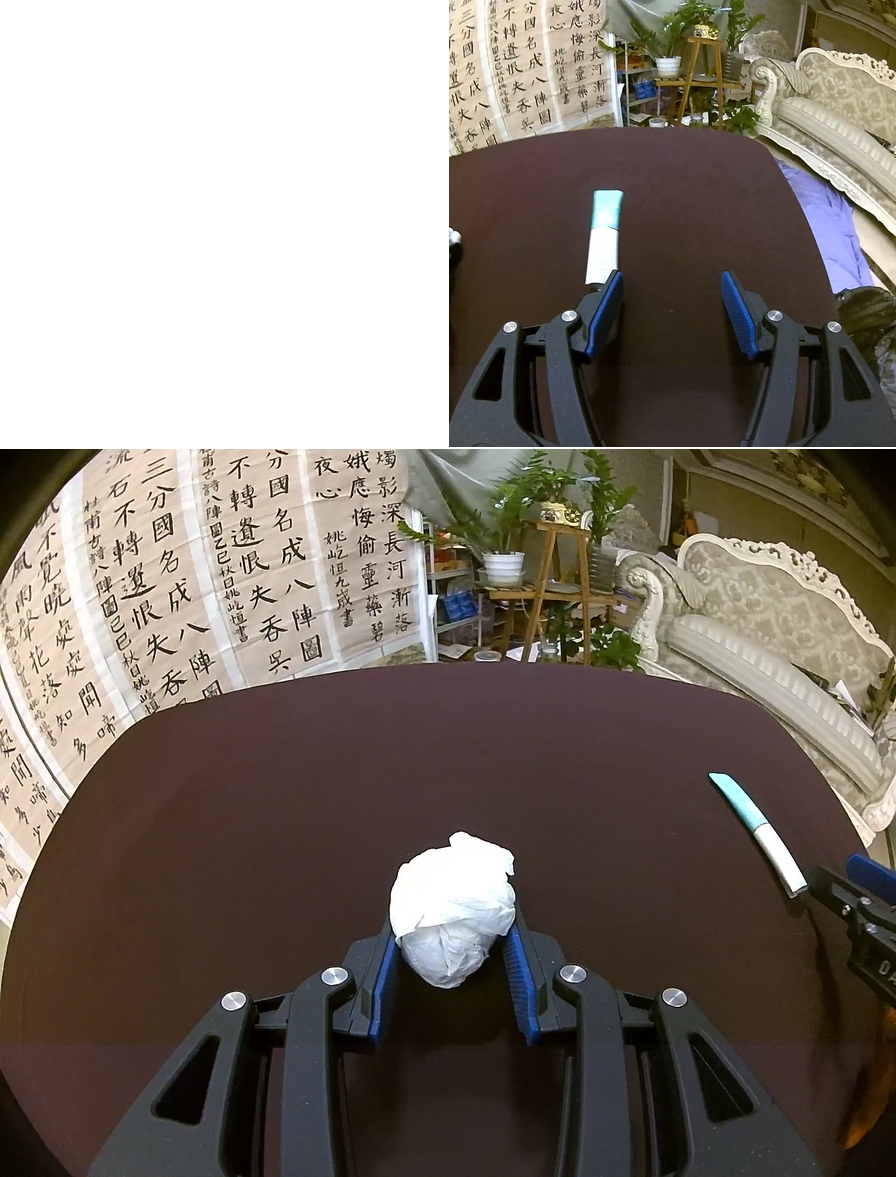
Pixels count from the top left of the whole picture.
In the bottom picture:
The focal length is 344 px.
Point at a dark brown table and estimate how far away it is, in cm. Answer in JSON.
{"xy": [391, 762], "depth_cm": 18.4}
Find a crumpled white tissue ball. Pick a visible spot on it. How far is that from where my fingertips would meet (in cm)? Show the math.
Where the fingertips would meet: pixel (452, 916), depth ≈ 13.1 cm
Crumpled white tissue ball: pixel (453, 914), depth ≈ 9.4 cm
Ahead = object depth − fingertip depth = 9.4 − 13.1 = -3.7 cm
Right of the fingertips ≈ 0.1 cm
Down from the fingertips ≈ -1.0 cm
Total distance = √(ahead² + right² + down²) = √((-3.7)² + 0.1² + (-1.0)²) = 3.8 cm
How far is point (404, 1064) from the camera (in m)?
0.091
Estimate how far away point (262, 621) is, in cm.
66.9
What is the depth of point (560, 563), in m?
1.038
